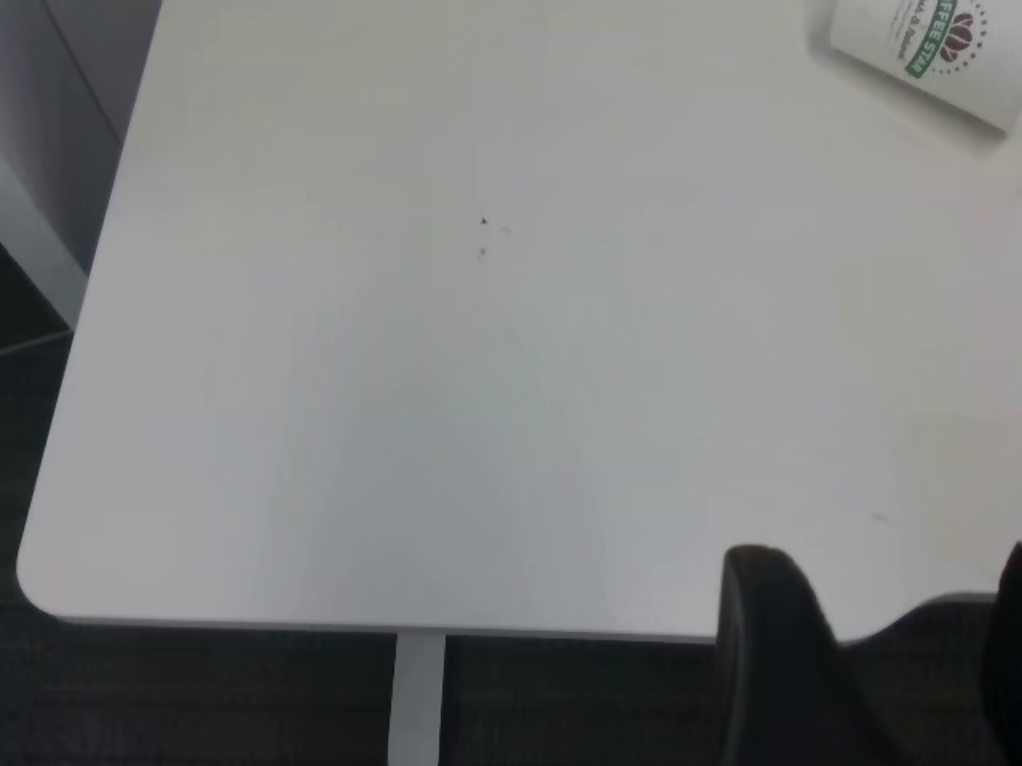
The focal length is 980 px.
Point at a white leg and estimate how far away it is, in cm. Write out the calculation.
Pixel: (419, 702)
Edges: (391, 698), (441, 700)
Size in pixels = √((441 - 391)² + (700 - 698)²) = 50 px
Actual size ≈ 6.0 cm
Distance from the camera = focal length · actual size / size in pixels = 980 · 6.0 / 50 = 117.6 cm
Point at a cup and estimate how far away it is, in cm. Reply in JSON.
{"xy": [942, 48], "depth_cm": 54.4}
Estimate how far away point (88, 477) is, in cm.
49.0
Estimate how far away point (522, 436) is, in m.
0.502
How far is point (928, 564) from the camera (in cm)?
47.6
